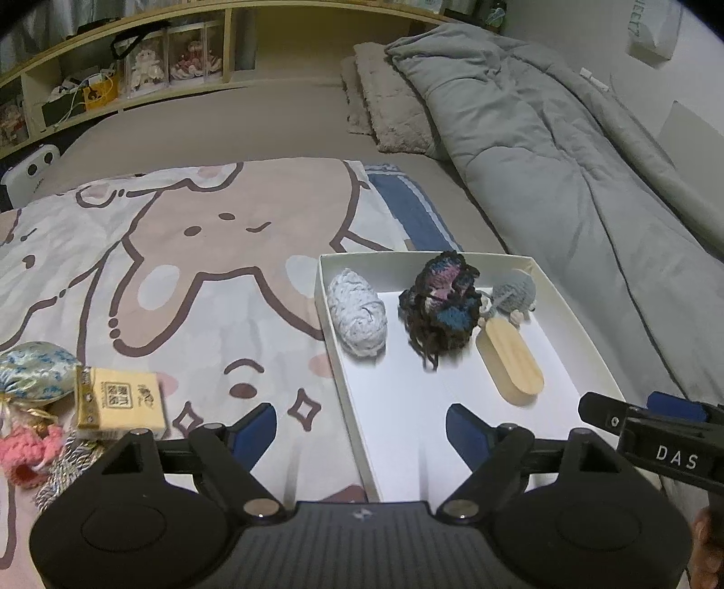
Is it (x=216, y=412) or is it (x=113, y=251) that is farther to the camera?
(x=113, y=251)

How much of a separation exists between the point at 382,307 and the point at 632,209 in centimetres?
41.1

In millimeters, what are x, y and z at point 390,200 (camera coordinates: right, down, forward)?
(42, -185, 450)

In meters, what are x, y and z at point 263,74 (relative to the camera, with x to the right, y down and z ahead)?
(-0.303, -0.797, 0.794)

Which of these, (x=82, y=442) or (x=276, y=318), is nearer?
(x=82, y=442)

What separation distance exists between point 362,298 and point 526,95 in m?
0.62

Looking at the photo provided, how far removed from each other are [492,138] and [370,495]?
566 mm

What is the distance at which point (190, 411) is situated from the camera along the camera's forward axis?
0.808ft

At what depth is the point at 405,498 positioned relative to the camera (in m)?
0.23

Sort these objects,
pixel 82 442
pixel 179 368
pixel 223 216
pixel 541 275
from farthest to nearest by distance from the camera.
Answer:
pixel 223 216
pixel 541 275
pixel 179 368
pixel 82 442

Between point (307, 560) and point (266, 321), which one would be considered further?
point (266, 321)

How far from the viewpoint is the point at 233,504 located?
0.200 feet

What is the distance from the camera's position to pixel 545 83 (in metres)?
0.51

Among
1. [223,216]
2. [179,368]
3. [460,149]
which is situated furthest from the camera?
[460,149]

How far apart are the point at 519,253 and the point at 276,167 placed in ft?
1.25

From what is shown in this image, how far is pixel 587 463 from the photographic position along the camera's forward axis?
0.08 meters

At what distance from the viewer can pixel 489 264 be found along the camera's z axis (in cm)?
36.3

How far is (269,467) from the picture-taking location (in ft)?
0.77

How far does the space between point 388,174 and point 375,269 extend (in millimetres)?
281

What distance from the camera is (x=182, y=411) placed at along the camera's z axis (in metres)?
0.24

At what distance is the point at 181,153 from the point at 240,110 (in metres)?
0.25

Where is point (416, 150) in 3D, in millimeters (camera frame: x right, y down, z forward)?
(115, -380, 632)

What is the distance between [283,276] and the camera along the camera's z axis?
13.76 inches
